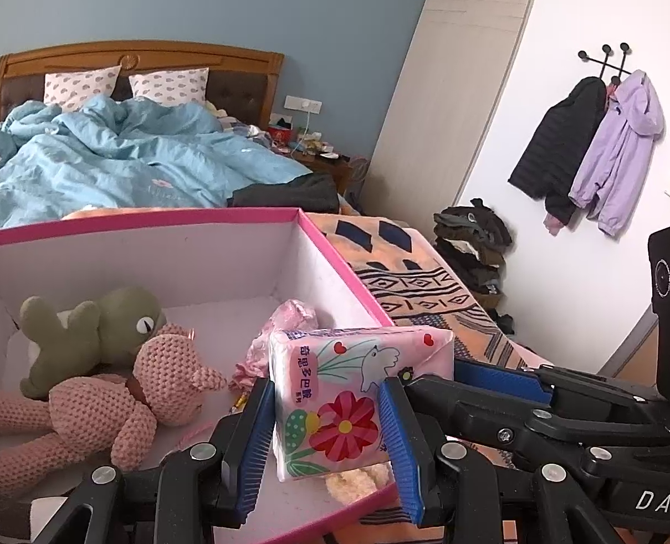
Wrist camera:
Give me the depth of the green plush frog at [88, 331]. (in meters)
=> 0.19 meters.
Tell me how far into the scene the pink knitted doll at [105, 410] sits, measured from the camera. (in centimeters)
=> 16 centimeters.
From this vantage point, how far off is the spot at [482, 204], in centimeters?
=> 154 centimeters.
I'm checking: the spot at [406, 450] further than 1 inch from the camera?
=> Yes.
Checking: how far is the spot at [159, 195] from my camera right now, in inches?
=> 29 inches.
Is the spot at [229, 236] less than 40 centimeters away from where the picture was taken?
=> Yes.
